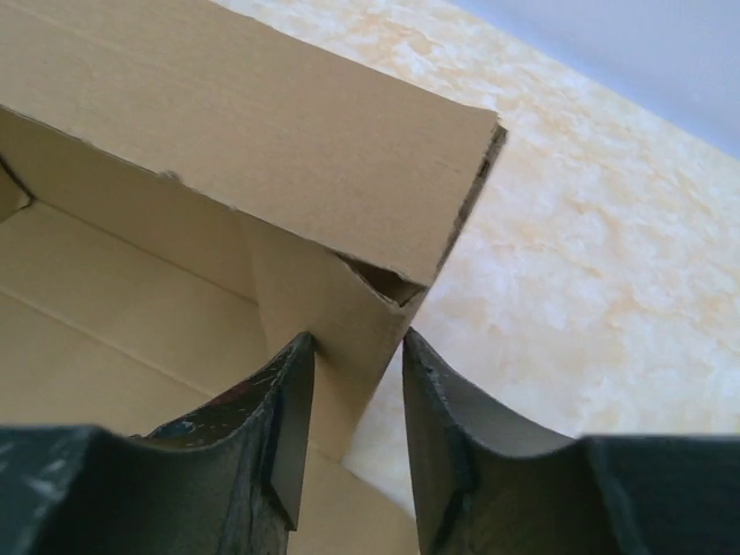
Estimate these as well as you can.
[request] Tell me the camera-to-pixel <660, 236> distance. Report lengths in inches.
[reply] 13.7in
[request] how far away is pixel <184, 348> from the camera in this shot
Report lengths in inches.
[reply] 10.1in
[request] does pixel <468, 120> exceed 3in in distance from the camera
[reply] yes
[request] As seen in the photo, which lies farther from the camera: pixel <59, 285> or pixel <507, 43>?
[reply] pixel <507, 43>
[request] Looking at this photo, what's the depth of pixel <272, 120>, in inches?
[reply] 4.4in
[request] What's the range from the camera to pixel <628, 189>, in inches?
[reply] 14.5in
